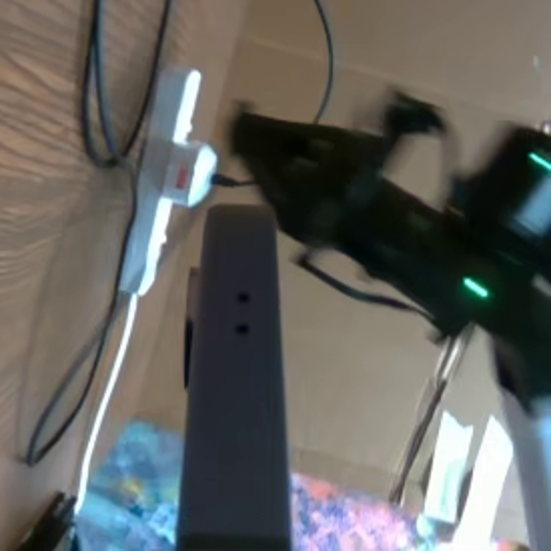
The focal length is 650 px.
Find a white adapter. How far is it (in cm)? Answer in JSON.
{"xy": [179, 161], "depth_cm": 55.6}
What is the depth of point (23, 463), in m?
0.499
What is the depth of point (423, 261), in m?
0.418
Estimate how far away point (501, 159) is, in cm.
41.2
